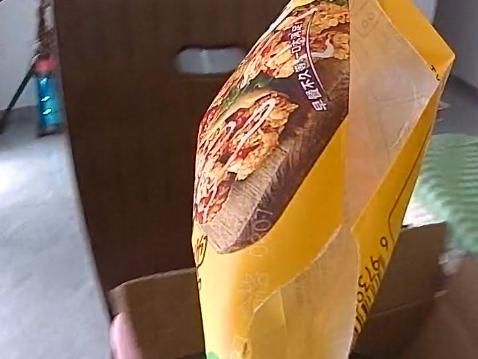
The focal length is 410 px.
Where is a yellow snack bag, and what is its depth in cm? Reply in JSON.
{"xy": [315, 175], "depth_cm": 7.3}
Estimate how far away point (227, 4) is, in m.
0.445
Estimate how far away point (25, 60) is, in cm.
201.1
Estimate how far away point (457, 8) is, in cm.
343.1
